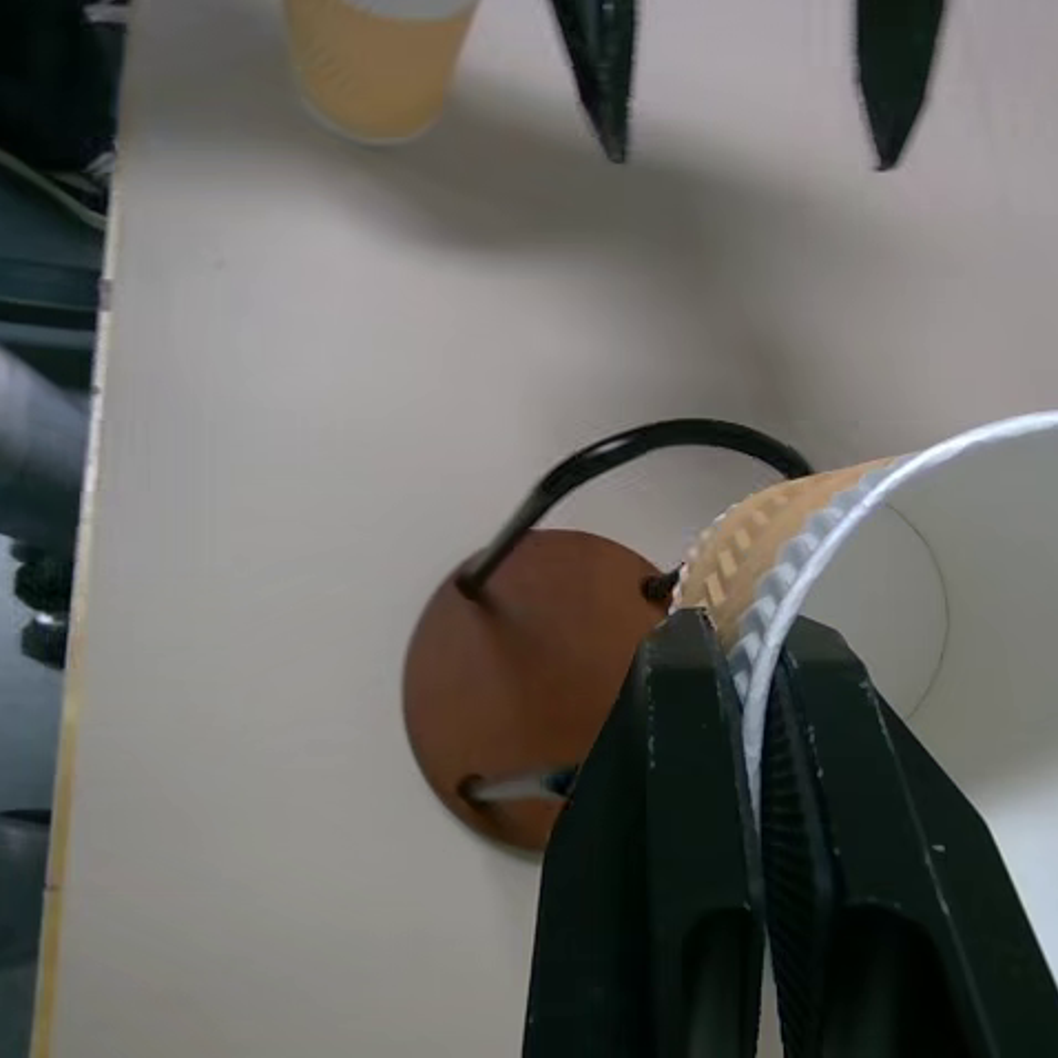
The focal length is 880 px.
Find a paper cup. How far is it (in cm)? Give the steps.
Pixel: (372, 56)
Opposite edges: (295, 69), (452, 69)
Size in pixels = 452 - 295 = 157 px
True size: about 5.5 cm
Depth = focal length * true size / size in pixels = 880 * 5.5 / 157 = 30.8 cm
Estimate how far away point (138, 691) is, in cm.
25.4
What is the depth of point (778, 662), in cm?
7.7
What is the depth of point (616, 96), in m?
0.178
